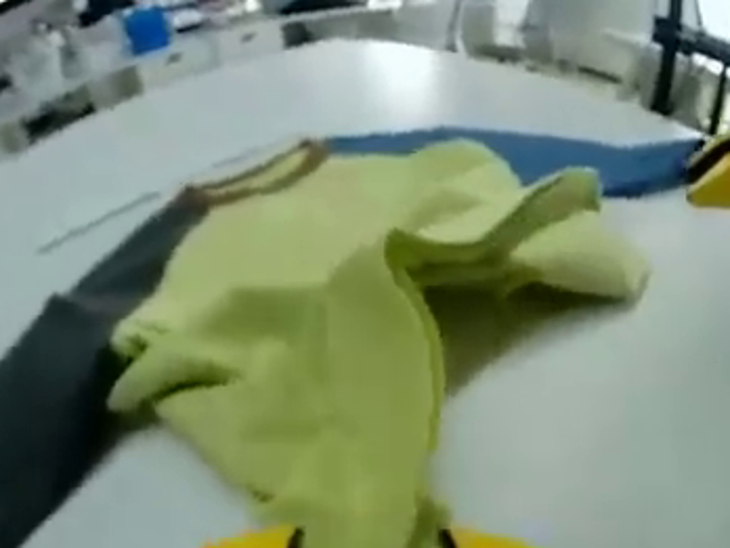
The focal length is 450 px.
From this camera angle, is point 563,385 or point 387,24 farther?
point 387,24

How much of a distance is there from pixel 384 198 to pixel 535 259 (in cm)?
13.6

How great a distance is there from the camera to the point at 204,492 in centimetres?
14.8

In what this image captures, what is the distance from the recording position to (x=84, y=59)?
1.733 m

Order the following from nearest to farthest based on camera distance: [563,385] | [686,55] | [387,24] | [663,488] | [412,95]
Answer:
1. [663,488]
2. [563,385]
3. [412,95]
4. [686,55]
5. [387,24]

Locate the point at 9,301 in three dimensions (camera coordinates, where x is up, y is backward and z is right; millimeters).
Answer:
(-8, -268, -278)

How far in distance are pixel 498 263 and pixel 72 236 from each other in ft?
1.140

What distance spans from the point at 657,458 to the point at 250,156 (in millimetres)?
398

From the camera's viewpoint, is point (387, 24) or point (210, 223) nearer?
point (210, 223)

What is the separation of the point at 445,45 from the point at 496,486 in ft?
8.950

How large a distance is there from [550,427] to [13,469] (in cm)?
24.8

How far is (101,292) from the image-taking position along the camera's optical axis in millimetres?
256

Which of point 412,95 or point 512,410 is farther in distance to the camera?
point 412,95

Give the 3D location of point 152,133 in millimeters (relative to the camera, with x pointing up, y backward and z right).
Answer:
(201, -540, -285)

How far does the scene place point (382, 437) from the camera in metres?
0.135

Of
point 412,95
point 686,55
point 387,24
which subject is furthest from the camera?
point 387,24

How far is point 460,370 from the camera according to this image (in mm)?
188

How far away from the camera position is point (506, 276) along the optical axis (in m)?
0.209

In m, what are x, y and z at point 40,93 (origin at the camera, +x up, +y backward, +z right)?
(0.938, -1.593, -1.522)

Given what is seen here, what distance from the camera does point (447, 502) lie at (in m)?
0.140

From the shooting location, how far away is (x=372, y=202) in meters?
0.308

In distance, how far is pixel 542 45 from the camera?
303.9 cm

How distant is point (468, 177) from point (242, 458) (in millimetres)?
232
